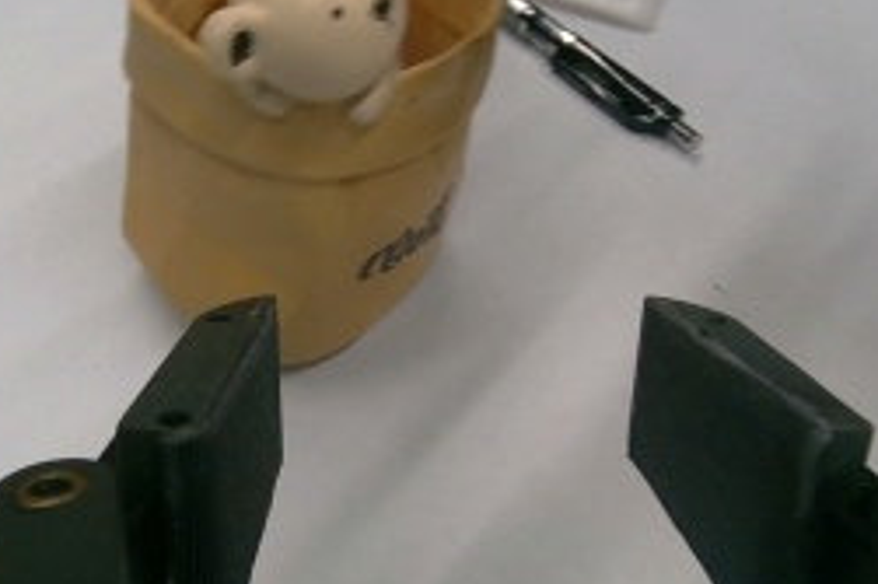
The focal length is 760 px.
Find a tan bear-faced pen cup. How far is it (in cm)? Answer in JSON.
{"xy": [288, 204], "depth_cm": 14.3}
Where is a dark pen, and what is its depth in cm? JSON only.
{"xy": [596, 78], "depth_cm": 26.4}
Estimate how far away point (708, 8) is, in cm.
31.5
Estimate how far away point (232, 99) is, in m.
0.129
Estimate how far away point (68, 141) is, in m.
0.221
